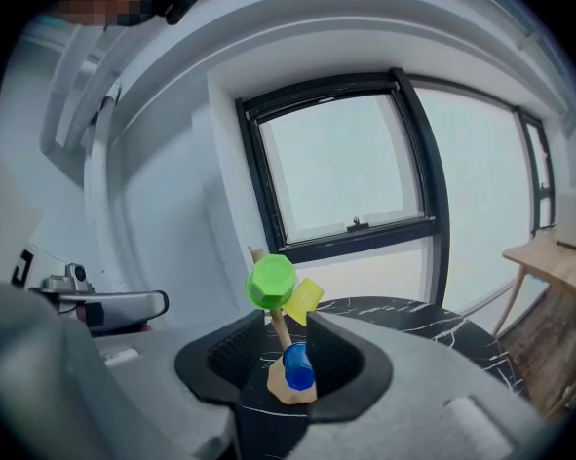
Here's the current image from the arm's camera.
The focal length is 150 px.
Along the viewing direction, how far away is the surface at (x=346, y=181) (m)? about 0.729 m
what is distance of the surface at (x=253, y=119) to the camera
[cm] about 67.0 cm
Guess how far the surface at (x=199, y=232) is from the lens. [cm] about 50.7 cm
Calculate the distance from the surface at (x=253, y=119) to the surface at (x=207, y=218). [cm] about 58.4 cm
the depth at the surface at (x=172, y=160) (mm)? about 491 mm
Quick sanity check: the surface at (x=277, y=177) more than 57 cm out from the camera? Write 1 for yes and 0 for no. 1
